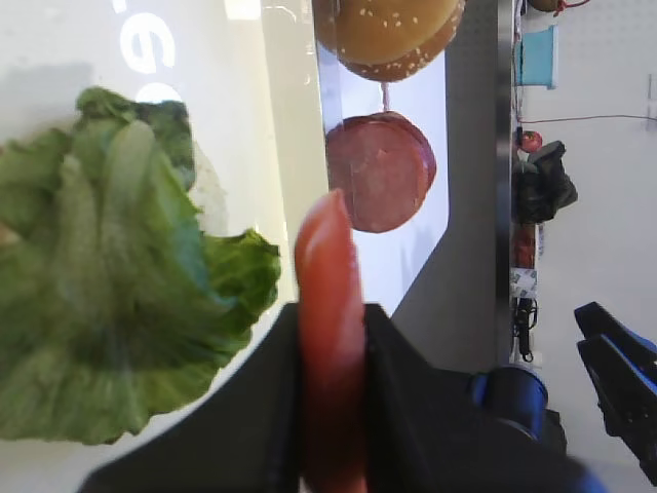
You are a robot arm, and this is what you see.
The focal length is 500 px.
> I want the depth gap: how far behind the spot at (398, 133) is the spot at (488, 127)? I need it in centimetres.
105 cm
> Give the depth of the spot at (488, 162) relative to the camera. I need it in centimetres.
134 cm
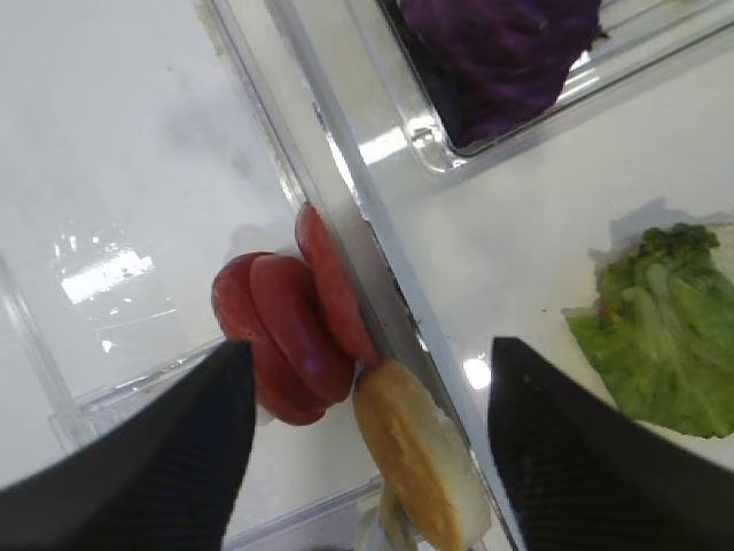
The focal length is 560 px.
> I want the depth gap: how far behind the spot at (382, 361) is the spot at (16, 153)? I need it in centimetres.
6 cm
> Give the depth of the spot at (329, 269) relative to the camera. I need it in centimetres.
23 cm
